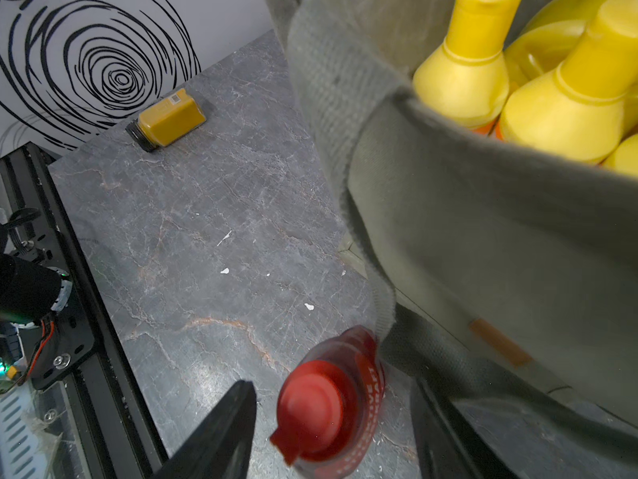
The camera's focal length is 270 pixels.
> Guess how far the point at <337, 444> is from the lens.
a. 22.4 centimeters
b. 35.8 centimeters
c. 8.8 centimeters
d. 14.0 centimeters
c. 8.8 centimeters
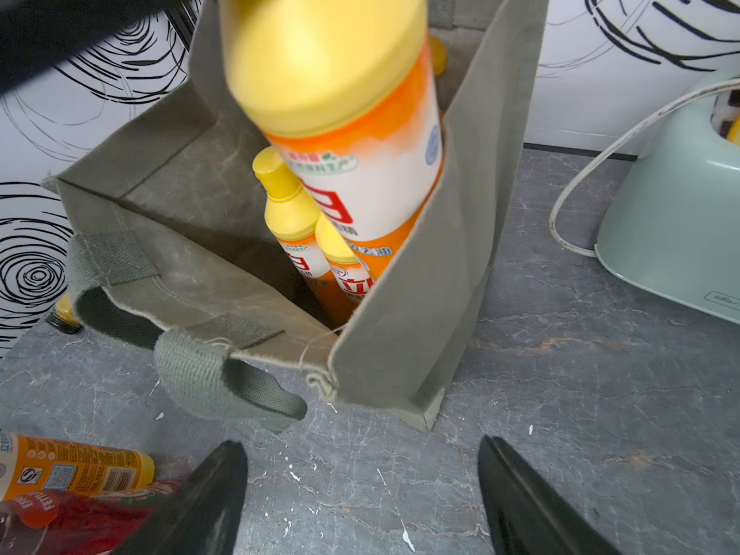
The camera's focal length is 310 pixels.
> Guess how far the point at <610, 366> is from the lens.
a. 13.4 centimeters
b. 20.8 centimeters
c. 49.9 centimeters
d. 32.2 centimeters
d. 32.2 centimeters
